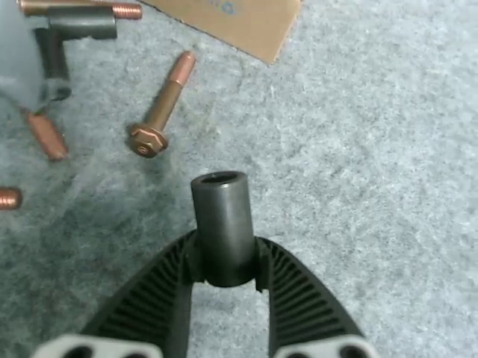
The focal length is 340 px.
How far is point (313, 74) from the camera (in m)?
0.230
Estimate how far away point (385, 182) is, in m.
0.207
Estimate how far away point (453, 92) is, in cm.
25.7
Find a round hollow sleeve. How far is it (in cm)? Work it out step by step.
Position in the image: (222, 216)
Endpoints: (217, 171), (232, 286)
Size in pixels = √((232 - 217)² + (286 - 171)²) = 116 px
Physical size ≈ 4.0 cm
Distance = focal length · physical size / size in pixels = 340 · 4.0 / 116 = 11.7 cm
